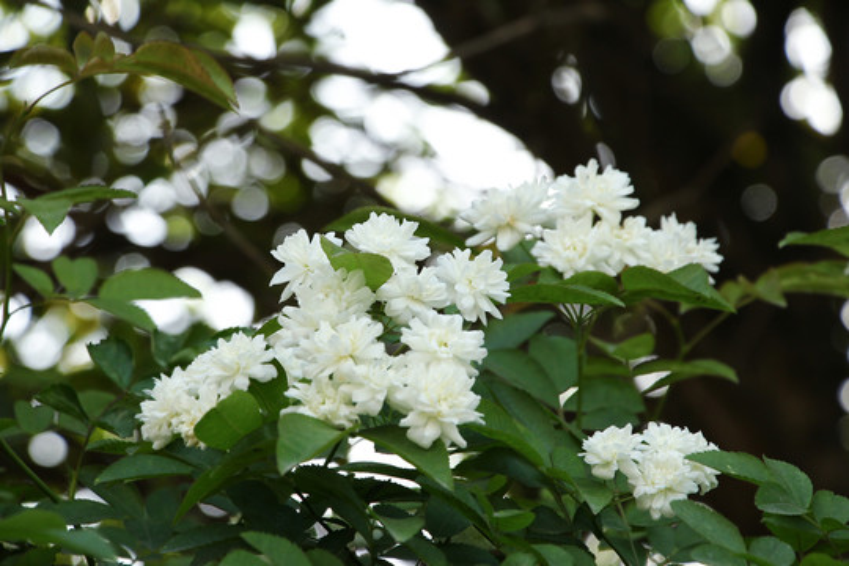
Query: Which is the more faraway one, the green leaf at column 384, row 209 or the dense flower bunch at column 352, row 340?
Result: The green leaf is the more distant one.
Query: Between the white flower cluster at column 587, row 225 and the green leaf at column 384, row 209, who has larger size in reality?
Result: I'd go with the white flower cluster.
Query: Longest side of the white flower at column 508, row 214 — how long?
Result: That's around 3.6 centimeters.
